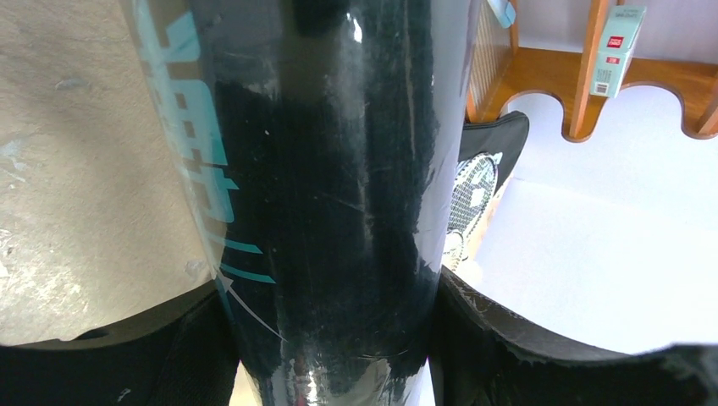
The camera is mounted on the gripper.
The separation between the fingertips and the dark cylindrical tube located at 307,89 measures 99 mm.
